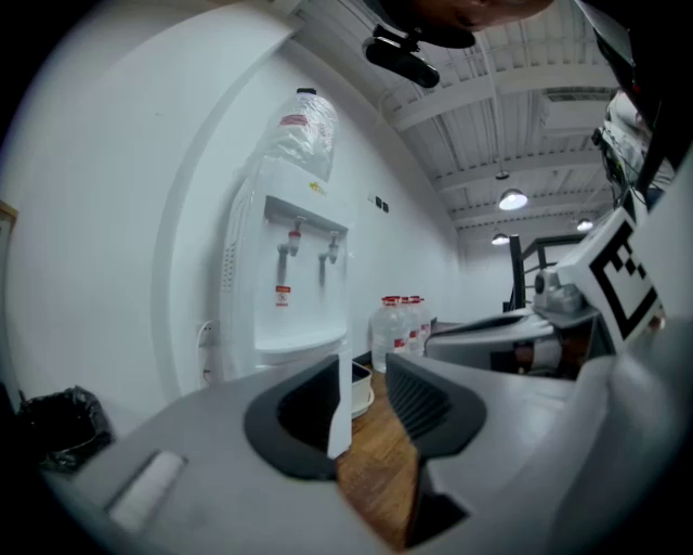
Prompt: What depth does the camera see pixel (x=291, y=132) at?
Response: ~37.8cm

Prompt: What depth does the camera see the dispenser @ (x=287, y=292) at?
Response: ~34.1cm

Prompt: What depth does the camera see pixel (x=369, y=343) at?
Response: ~113.6cm

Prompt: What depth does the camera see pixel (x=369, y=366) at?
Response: ~101.6cm

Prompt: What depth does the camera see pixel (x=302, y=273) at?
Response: ~37.5cm

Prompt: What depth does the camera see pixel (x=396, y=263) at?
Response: ~151.7cm

